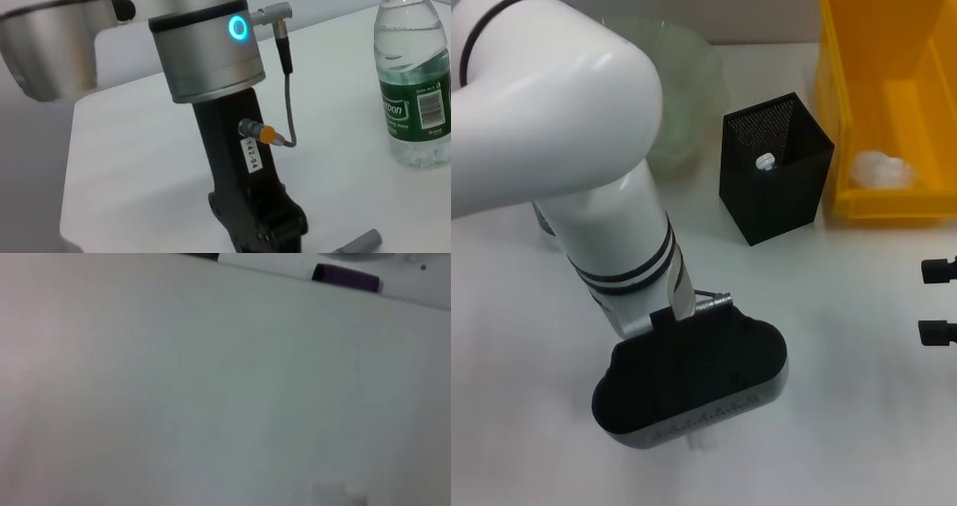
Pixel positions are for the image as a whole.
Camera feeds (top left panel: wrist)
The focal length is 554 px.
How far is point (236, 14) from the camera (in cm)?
31.0
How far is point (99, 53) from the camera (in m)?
0.91
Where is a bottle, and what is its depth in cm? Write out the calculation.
Pixel: (414, 65)
Edges: (375, 67), (448, 55)
Apparent size = sqrt((448 - 375)**2 + (67 - 55)**2) = 74 px
Real size ~ 5.9 cm
Distance = focal length * real size / apparent size = 554 * 5.9 / 74 = 44.2 cm
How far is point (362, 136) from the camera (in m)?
0.56
